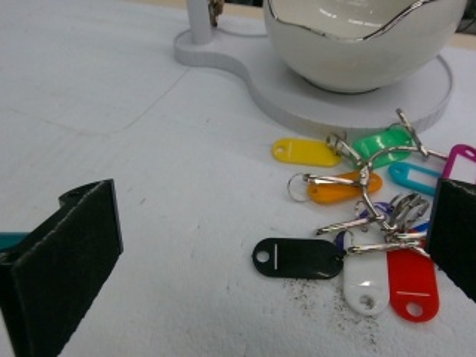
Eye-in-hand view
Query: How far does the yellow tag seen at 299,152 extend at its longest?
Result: approximately 4.4 centimeters
